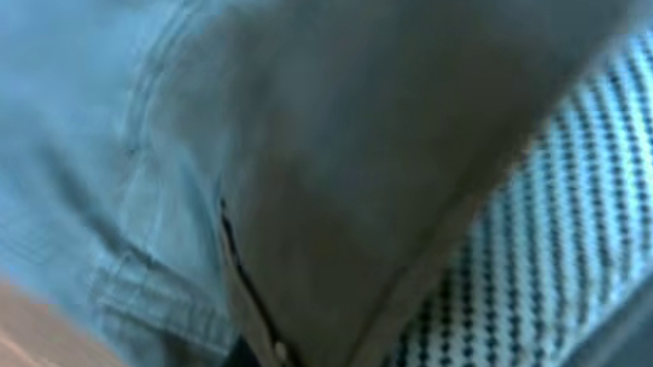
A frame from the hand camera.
Prompt: Guess how far the surface at (140, 292) is from the lens. In millimetres, please.
Response: Approximately 244 millimeters.

Prompt: I want to know how far the surface at (109, 227) is from the surface at (158, 134). In millimetres, please.
Response: Estimated: 69 millimeters.

Prompt: What's the distance between the surface at (112, 110) and the surface at (100, 204) (millimetres)?
Response: The distance is about 63 millimeters.

Prompt: Now find how far the surface at (192, 203) is from the surface at (16, 209). In millimetres, please.
Response: Around 134 millimeters.

